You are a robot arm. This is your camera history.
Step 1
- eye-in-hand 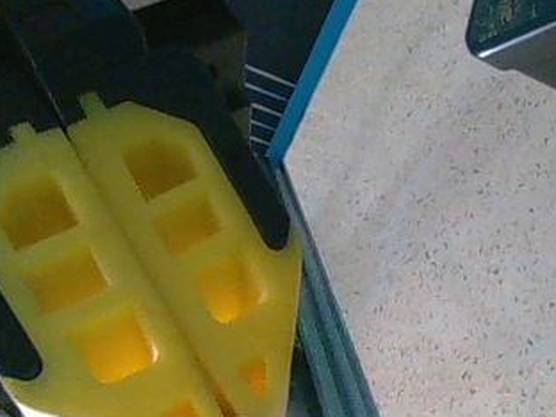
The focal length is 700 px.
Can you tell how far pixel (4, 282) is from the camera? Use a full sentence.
From the viewpoint of this photo, pixel (4, 282) is 0.105 metres away.

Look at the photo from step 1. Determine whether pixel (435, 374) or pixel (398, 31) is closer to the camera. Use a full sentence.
Between pixel (435, 374) and pixel (398, 31), the lens is nearest to pixel (435, 374).

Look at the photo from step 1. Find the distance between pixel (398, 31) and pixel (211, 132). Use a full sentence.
The distance from pixel (398, 31) to pixel (211, 132) is 0.453 metres.

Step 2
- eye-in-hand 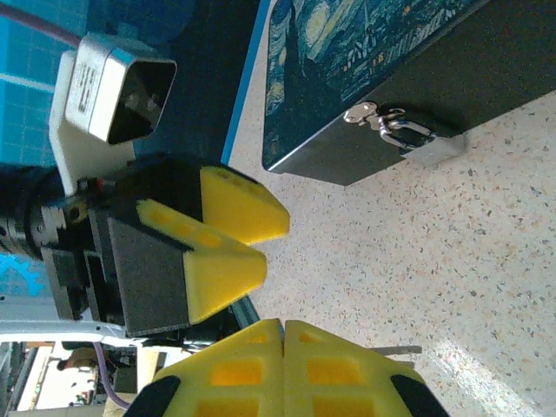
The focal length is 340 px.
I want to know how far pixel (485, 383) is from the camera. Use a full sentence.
The range from the camera to pixel (485, 383) is 0.186 metres.

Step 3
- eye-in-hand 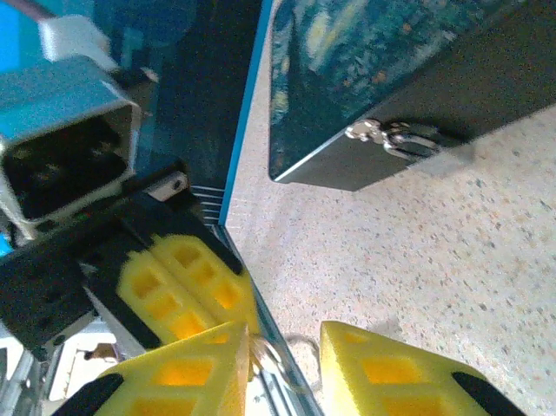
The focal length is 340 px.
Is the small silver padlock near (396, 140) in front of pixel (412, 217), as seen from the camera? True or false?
true

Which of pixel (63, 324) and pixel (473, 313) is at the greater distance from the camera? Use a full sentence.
Of pixel (63, 324) and pixel (473, 313), the one sitting further away is pixel (473, 313).

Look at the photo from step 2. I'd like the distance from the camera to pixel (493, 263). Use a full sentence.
Pixel (493, 263) appears at a camera distance of 0.192 metres.

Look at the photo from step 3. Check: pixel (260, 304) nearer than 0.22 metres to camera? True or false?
false

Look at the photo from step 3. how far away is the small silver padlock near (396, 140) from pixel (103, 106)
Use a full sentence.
A string stretched from pixel (103, 106) to the small silver padlock near (396, 140) would measure 0.157 metres.

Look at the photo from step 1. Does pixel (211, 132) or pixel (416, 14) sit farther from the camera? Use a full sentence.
Of pixel (211, 132) and pixel (416, 14), the one farther from the camera is pixel (416, 14).

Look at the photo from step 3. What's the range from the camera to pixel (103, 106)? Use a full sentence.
The depth at pixel (103, 106) is 0.098 metres.

